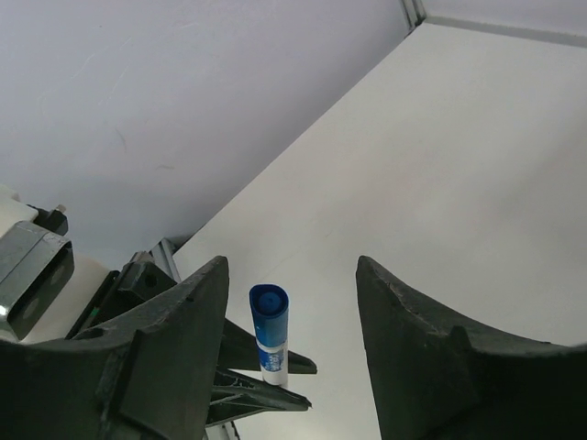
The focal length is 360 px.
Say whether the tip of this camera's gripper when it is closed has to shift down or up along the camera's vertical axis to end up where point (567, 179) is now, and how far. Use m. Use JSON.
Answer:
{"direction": "up", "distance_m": 0.064}

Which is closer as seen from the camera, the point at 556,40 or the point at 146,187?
the point at 556,40

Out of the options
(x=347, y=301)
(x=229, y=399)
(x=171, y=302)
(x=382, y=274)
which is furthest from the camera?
(x=347, y=301)

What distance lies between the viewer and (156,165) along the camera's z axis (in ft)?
2.294

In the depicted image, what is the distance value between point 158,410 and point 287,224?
1.782 ft

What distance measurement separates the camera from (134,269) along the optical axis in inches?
8.04

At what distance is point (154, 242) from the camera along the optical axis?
31.02 inches

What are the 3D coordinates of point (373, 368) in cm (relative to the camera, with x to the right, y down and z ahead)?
(2.5, 4.9, 11.6)

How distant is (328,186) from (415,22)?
1.511ft

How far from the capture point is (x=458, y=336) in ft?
0.231

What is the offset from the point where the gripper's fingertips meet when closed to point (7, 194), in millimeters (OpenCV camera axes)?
(-139, -29, 23)

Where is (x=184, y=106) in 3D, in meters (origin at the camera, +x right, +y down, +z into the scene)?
(-0.208, -0.211, 0.666)

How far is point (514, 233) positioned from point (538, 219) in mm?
30

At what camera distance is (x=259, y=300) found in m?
0.147

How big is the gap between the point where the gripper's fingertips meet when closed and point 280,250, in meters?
0.443

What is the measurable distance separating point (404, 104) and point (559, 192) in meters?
0.298

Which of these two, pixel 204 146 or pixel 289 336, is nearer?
pixel 289 336

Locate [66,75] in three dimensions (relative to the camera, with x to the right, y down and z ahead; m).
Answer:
(-0.362, -0.227, 0.557)

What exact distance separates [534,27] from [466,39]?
0.103 m

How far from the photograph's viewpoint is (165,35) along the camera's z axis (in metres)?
0.590

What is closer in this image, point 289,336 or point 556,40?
point 289,336

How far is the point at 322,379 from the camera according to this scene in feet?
1.431

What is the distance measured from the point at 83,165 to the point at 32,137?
0.275 feet

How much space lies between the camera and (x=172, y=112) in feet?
2.167

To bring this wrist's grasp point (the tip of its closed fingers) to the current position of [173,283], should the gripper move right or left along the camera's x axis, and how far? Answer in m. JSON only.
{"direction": "left", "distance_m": 0.072}

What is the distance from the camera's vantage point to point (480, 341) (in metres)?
0.067

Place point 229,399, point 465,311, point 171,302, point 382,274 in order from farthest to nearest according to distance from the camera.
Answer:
point 465,311 > point 229,399 > point 382,274 > point 171,302
